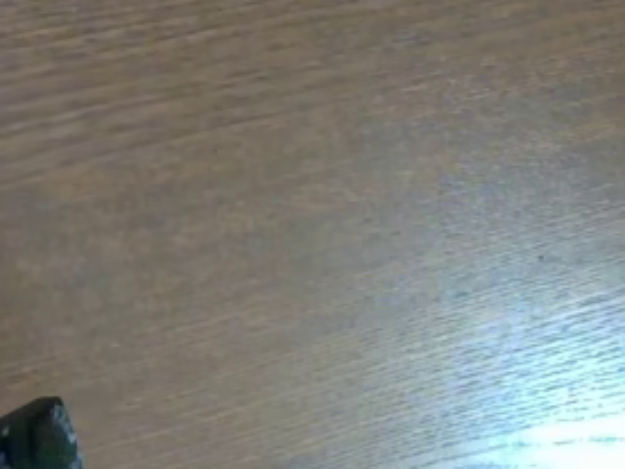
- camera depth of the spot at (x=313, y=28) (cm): 25
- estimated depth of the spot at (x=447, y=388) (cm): 29
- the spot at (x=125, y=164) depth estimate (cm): 26
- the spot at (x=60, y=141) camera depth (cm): 25
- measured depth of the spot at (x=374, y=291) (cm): 28
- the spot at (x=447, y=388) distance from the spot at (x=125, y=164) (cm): 15
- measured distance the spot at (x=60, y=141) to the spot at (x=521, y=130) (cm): 16
